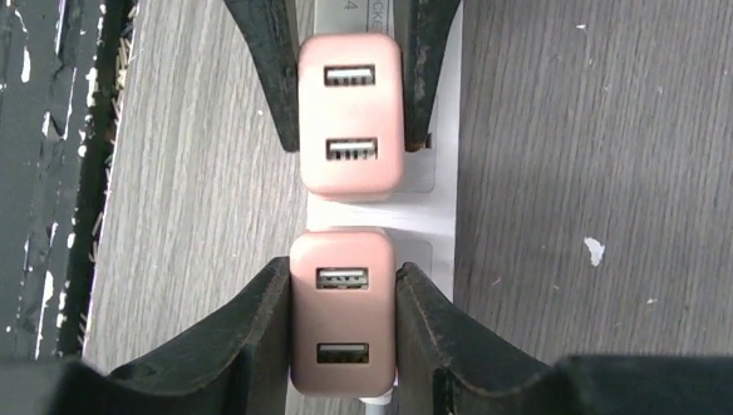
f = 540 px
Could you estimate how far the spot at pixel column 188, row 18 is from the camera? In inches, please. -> 8.4 inches
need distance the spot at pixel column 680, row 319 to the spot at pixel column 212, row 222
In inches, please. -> 7.0 inches
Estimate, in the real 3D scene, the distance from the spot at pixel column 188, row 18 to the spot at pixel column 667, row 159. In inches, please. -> 7.5 inches
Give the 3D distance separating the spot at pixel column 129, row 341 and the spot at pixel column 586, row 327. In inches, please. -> 7.0 inches
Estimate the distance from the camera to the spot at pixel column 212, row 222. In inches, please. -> 8.4 inches
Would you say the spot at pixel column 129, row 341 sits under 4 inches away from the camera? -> no
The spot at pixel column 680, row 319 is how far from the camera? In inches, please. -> 7.8 inches
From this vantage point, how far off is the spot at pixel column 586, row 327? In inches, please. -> 8.0 inches
